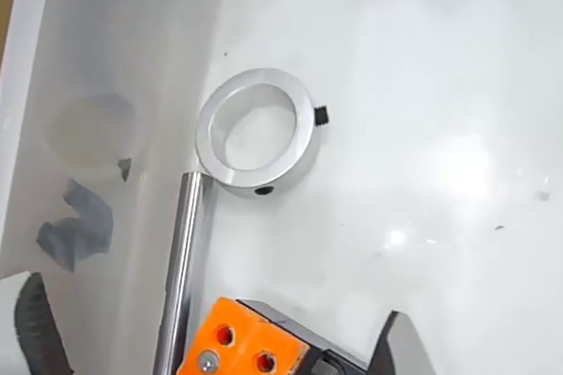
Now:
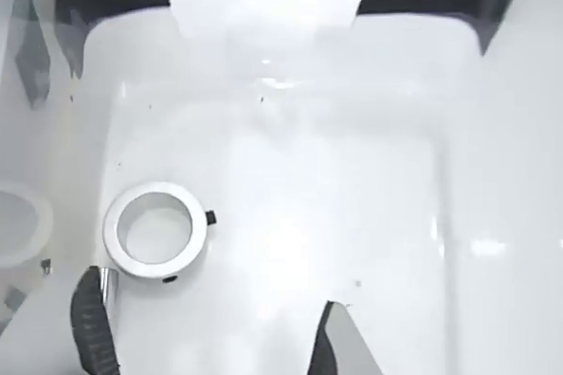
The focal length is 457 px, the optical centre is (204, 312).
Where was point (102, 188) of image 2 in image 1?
[206, 76]
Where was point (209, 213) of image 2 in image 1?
[320, 110]
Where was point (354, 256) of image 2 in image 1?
[525, 163]
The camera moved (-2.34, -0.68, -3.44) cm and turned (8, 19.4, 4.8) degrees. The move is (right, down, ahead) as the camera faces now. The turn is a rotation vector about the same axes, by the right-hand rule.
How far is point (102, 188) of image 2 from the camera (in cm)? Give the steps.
In image 1: (206, 76)
Lens distortion: small
With the camera's turn undone = (206, 76) rotated by (-8, -19.4, -4.8) degrees = (32, 147)
Parallax in x = 32 - 102 = -70 px
Pixels from centre = 32 - 204 = -172 px
Depth = (focal length · move right - pixels from centre · move ahead) / parallax = (457 · (-2.34) - (-172) · (-3.44)) / (-70) = (-1069.38 - 591.68) / (-70) = -1661.06 / (-70) = 23.7 cm
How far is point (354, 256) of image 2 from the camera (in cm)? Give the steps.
In image 1: (525, 163)
Lens distortion: too large to triangulate
Estimated depth ≈ 22.0 cm
